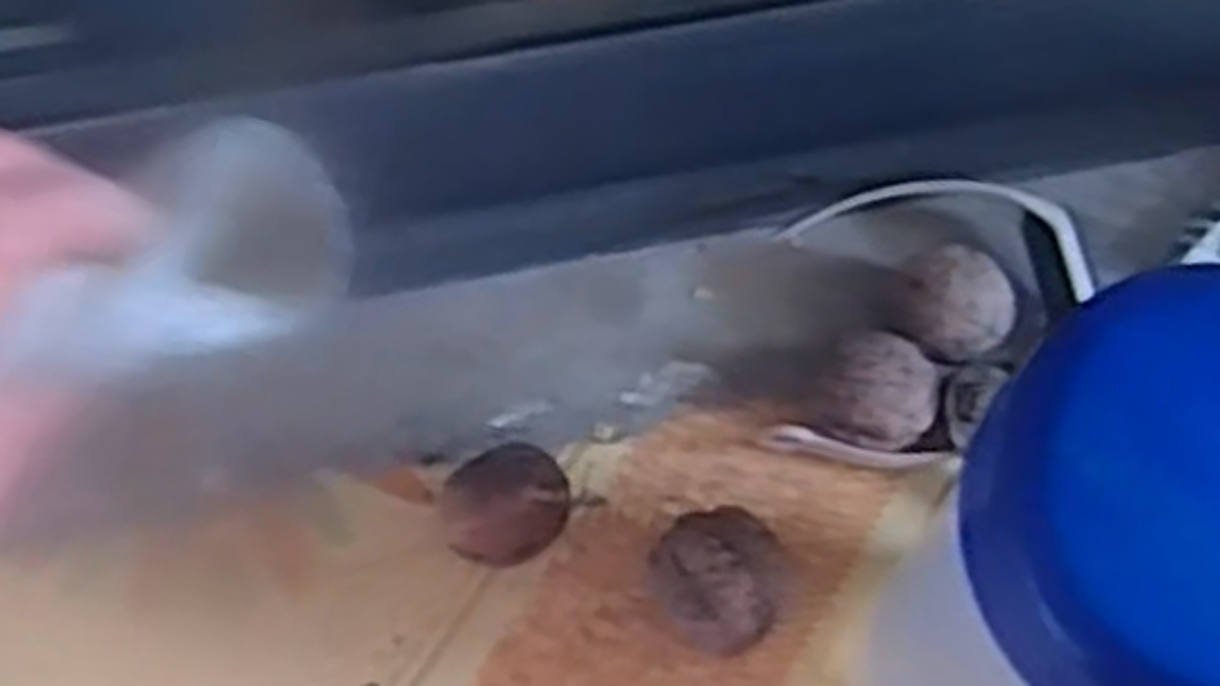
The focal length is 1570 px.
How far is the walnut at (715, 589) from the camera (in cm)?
40.3
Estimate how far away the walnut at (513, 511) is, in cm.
41.2
